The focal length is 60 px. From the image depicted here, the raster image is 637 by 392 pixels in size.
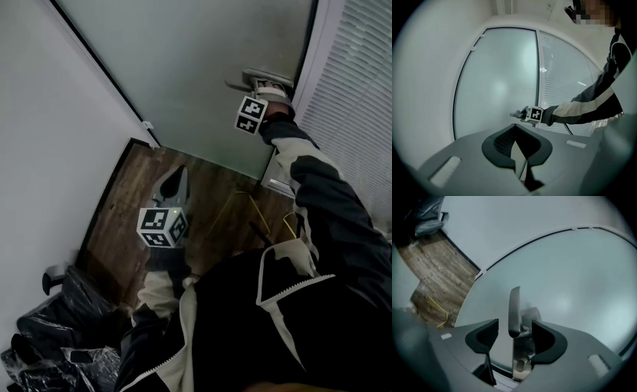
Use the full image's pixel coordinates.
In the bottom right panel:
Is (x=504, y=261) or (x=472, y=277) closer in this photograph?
(x=504, y=261)

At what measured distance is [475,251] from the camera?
67.4 cm

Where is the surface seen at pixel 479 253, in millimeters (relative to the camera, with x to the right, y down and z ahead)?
(-548, -618, 705)

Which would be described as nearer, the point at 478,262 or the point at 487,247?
the point at 487,247

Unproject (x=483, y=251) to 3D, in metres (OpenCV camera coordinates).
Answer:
(-0.471, -0.629, 0.683)

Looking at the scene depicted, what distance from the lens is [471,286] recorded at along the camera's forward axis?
830mm

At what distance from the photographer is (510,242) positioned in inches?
22.99

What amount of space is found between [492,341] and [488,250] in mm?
987

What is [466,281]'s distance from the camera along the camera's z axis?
0.759 meters

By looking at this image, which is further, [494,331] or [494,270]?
[494,270]

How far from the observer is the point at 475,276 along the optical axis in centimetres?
90.7

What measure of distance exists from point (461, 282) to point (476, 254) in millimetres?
501

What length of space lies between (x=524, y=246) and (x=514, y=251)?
0.130m

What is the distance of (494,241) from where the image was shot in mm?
585

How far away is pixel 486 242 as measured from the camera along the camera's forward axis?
1.952 ft

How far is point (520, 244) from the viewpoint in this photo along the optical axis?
53.2 centimetres

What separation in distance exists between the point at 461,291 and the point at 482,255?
0.629m
